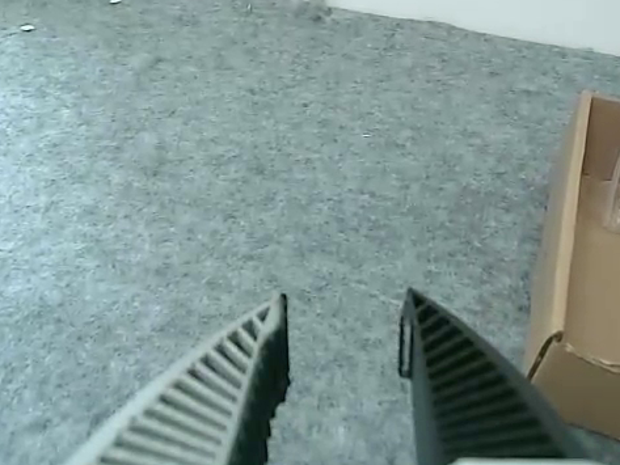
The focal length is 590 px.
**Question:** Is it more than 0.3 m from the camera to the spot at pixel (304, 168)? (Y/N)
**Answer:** Y

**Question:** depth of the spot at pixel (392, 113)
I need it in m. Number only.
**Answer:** 0.385

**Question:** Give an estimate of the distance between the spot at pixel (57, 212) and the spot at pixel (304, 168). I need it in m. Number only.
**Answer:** 0.139

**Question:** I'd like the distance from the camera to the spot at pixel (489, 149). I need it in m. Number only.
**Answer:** 0.362

